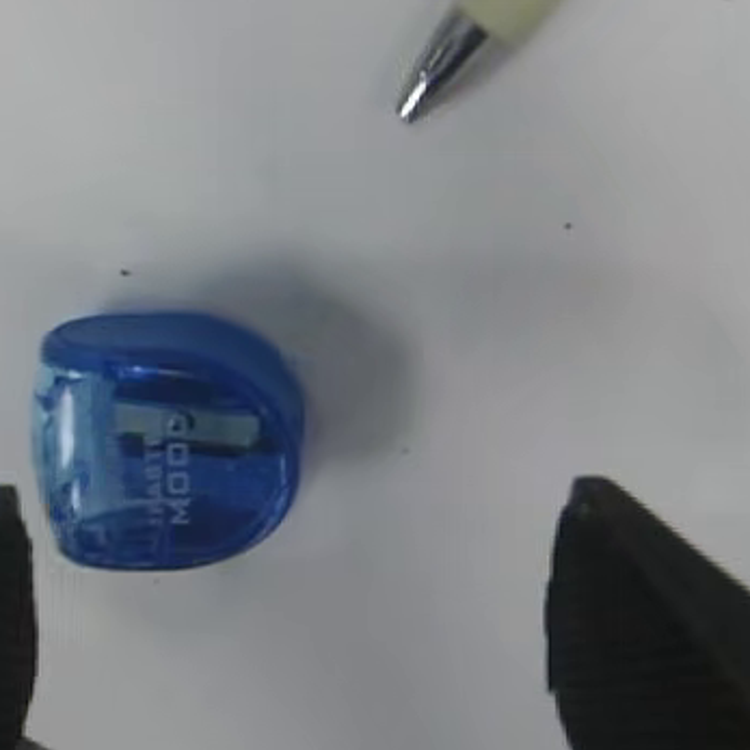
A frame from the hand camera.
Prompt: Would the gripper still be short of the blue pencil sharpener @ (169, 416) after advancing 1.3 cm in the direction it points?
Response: Yes

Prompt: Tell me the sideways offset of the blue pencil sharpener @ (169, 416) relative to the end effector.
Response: Left: 0.6 in

